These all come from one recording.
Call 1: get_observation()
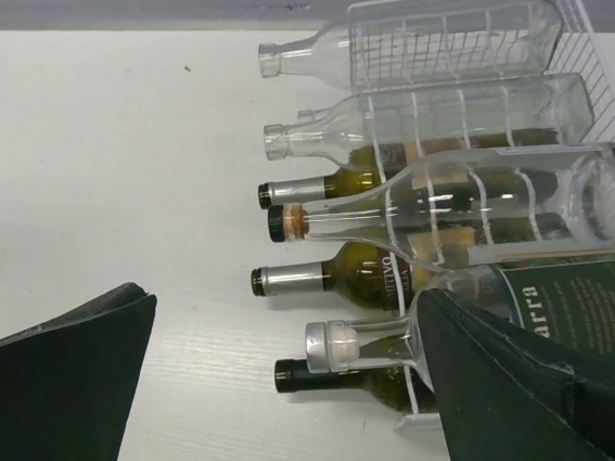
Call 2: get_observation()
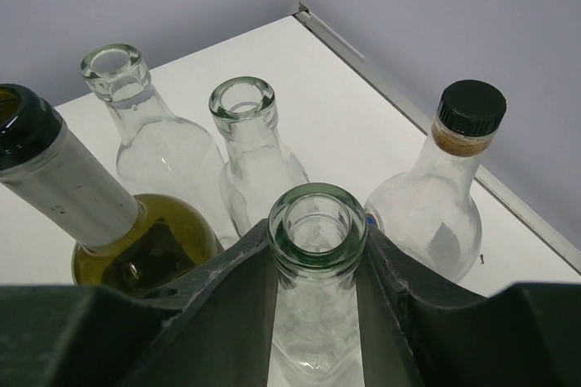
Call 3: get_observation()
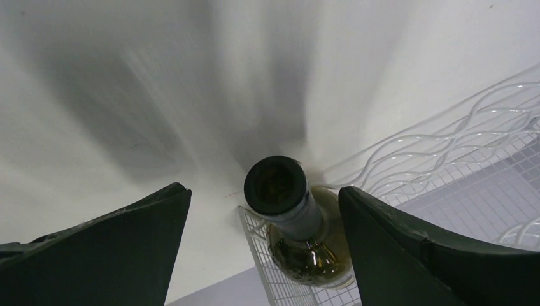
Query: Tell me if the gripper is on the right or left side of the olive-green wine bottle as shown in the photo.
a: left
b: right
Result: a
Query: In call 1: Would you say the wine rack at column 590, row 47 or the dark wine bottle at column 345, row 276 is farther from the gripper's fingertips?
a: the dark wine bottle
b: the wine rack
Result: b
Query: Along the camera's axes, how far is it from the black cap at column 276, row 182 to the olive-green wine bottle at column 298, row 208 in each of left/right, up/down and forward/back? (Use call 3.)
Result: 0.4 inches to the right, 0.4 inches down, 0.3 inches back.
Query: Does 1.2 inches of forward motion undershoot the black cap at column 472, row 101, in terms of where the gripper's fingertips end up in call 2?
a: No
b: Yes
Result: b
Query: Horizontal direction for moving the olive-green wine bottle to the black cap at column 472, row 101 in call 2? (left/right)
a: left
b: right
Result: b
